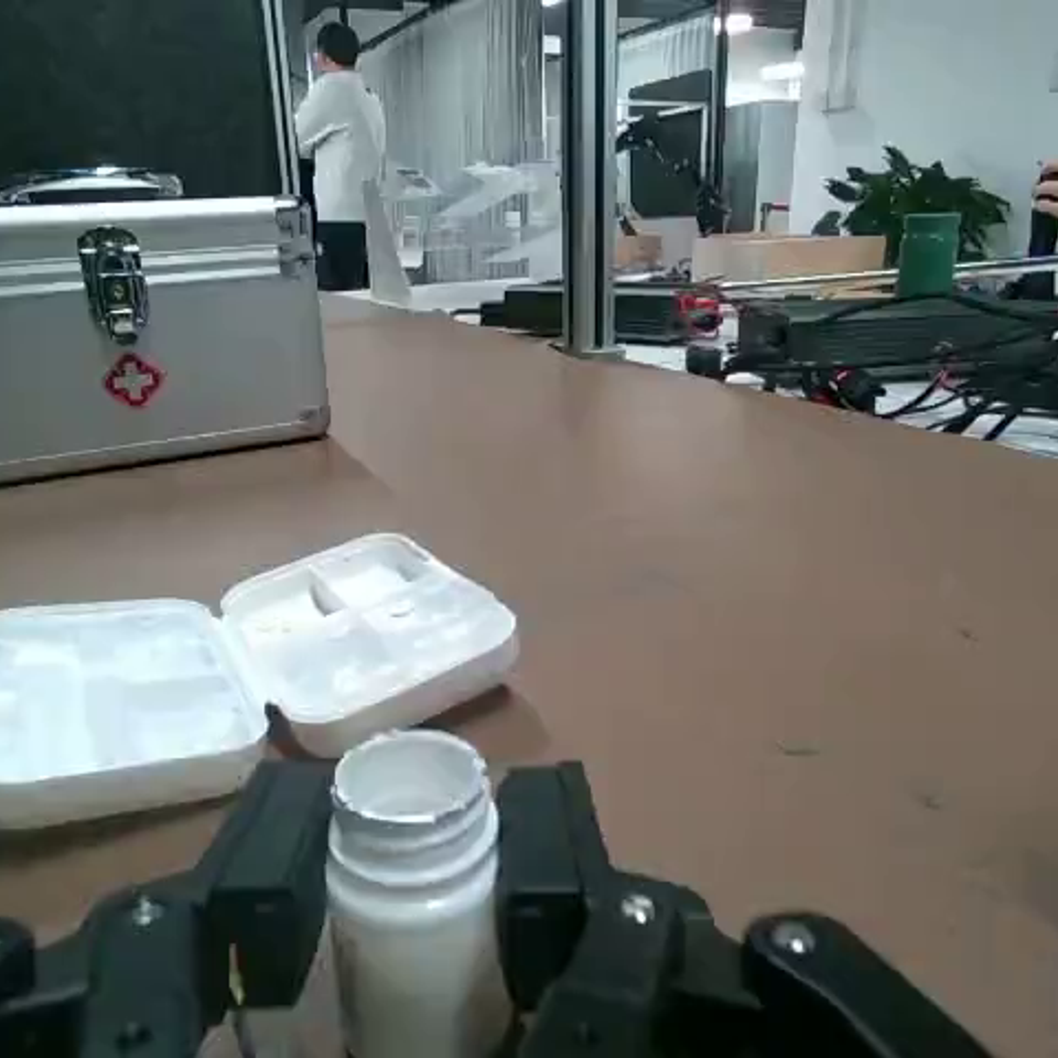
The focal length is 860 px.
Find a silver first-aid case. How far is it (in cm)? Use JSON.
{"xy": [87, 336], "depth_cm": 50.4}
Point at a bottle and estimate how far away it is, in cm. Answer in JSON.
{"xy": [411, 865], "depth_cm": 11.9}
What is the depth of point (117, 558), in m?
0.40
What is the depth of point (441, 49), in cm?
514.9
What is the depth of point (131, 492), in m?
0.50
